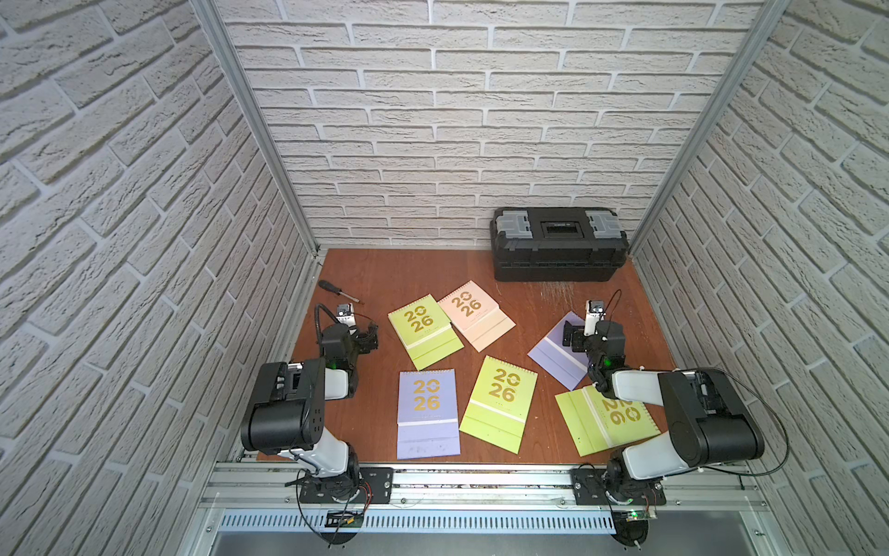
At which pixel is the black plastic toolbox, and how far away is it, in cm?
(529, 243), 101.4 cm
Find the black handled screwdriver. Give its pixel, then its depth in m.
(326, 286), 1.109 m
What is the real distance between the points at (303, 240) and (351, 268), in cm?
21.3
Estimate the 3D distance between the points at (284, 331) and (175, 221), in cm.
49.8
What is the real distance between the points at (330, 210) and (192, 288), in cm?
53.9
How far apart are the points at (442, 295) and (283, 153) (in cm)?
63.7
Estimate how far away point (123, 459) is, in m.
0.56
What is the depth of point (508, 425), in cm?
84.5
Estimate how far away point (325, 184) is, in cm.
107.6
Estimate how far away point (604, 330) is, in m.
0.74
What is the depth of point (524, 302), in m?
1.09
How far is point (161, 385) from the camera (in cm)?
62.8
